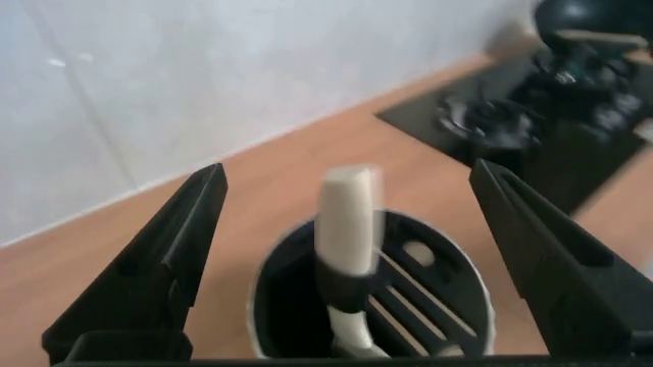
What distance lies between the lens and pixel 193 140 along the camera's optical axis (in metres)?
0.60

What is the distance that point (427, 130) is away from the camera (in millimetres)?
718

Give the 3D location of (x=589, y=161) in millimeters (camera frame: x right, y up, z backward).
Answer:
(516, 50, -633)

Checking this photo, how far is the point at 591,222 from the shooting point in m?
0.51

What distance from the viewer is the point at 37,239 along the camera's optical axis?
49.2 cm

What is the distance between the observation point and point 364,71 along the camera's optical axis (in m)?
0.77

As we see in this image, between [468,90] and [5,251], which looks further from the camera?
[468,90]

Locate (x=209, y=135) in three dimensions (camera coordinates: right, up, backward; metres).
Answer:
(-0.216, 0.098, -0.616)

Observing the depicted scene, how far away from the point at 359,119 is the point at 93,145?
52.3 cm

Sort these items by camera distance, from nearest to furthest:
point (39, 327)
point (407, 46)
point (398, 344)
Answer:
point (398, 344)
point (39, 327)
point (407, 46)

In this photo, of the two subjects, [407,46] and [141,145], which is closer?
[141,145]

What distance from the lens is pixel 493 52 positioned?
3.377 ft

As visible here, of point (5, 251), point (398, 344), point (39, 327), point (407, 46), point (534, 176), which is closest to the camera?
point (398, 344)

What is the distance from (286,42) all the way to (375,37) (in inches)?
9.20

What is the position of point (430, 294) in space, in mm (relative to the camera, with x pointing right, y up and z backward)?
(63, -65, -198)

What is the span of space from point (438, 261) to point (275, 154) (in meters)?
0.50

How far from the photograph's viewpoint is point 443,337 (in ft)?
0.58

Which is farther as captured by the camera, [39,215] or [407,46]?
[407,46]

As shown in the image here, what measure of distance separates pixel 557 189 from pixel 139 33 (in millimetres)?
724

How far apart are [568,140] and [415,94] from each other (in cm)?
35.6

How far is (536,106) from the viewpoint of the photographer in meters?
0.77

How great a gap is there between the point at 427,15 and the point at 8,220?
3.003 feet

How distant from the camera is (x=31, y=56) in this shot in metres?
0.41
